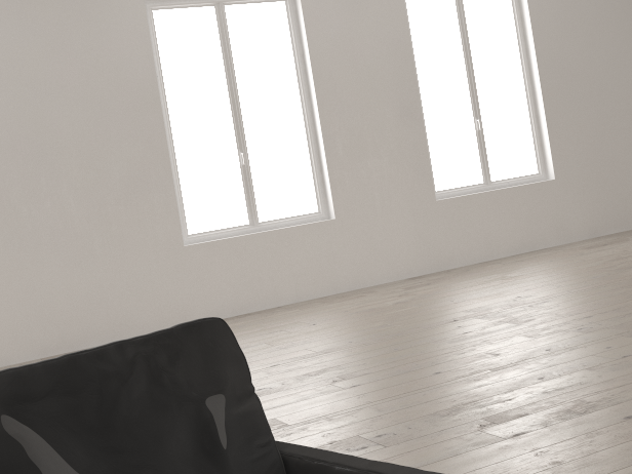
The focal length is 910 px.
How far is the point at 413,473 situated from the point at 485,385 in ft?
10.3

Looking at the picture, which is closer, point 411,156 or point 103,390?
point 103,390

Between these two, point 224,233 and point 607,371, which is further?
point 224,233

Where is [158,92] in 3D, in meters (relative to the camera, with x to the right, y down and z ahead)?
(-1.63, -1.49, 9.30)

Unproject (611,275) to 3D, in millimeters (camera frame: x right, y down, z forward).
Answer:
(2699, 346, 8398)

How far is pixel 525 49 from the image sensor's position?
1151cm

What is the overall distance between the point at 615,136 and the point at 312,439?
8.60m

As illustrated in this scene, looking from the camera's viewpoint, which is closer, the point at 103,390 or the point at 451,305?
the point at 103,390

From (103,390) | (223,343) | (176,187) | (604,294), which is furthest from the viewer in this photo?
(176,187)

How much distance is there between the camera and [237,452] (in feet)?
7.57

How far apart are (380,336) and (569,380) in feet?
7.69

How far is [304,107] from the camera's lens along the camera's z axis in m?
10.2

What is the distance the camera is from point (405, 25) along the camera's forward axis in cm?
1057

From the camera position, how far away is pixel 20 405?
2055 millimetres

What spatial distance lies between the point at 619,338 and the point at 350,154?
4.94 m

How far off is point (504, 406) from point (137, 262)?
17.5ft

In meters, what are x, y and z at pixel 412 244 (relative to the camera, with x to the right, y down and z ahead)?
(1.12, 0.09, 10.58)

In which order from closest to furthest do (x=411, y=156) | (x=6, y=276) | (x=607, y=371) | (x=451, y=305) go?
(x=607, y=371) < (x=451, y=305) < (x=6, y=276) < (x=411, y=156)

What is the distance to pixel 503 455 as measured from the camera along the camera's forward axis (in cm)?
394

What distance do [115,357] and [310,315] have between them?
661 cm

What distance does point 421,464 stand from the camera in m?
3.99

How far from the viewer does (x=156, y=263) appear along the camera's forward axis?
9275mm

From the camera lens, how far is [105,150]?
29.7 ft
